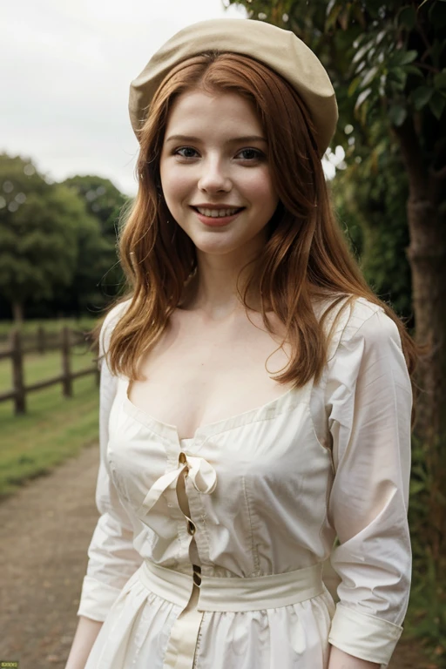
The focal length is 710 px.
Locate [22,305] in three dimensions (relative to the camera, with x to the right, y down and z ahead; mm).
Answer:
(-10353, -1505, 36750)

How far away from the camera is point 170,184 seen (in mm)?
1421

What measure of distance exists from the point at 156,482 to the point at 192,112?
0.70m

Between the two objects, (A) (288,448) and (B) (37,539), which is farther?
(B) (37,539)

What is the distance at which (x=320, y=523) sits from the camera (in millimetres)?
1342

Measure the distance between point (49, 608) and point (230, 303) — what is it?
10.3 feet

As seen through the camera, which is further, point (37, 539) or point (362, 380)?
point (37, 539)

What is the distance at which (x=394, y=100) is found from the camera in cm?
235

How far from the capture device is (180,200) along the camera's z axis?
1424 millimetres

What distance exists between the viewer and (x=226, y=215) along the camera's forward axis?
4.55 ft

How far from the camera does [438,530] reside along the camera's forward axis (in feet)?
11.0

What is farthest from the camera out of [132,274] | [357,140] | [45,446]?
[45,446]

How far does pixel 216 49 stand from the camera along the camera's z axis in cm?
137

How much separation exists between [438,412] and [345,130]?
1.48 meters

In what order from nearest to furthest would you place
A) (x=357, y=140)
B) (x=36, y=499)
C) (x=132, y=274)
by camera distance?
(x=132, y=274) < (x=357, y=140) < (x=36, y=499)

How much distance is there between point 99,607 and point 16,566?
11.1 ft

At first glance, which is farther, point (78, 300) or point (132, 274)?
point (78, 300)

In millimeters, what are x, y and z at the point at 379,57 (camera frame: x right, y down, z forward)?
(455, -806, 2076)

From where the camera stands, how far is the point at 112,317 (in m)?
1.77

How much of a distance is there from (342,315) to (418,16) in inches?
54.4

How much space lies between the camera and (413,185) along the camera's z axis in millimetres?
3242

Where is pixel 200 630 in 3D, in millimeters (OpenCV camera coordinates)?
(-41, 544, 1312)

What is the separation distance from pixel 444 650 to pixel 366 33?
2567 millimetres
